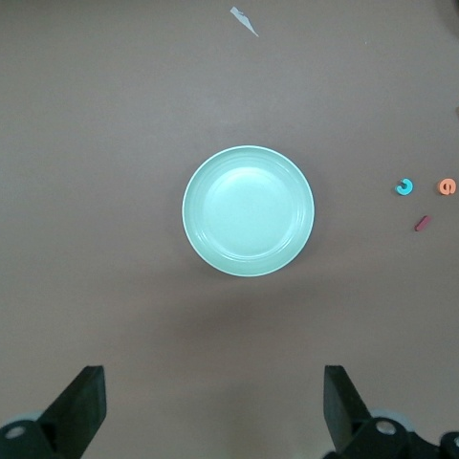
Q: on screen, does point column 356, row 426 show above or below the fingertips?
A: Below
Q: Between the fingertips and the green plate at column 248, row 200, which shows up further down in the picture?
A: The fingertips
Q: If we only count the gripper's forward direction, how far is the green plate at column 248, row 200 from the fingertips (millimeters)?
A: 417 mm
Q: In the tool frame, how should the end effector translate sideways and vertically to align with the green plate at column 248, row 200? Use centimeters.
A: Right: 2.3 cm; up: 7.7 cm
